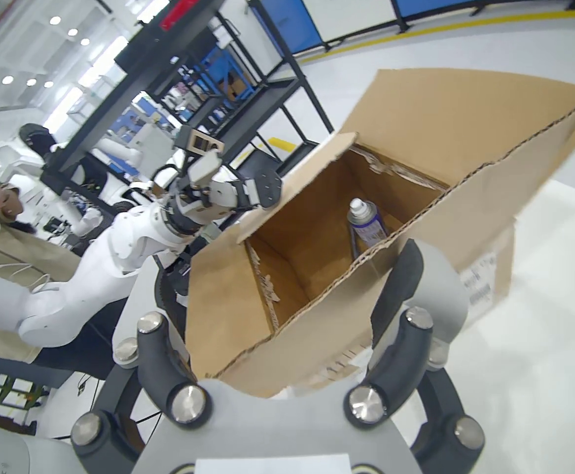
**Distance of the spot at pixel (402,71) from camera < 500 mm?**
Yes

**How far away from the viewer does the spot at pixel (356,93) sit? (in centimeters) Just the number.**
196.6

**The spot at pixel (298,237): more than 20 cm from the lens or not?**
Yes

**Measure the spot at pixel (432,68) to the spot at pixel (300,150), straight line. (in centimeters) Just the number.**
94.2

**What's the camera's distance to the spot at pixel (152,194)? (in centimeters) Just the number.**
100.1

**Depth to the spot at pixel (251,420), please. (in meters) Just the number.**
0.062

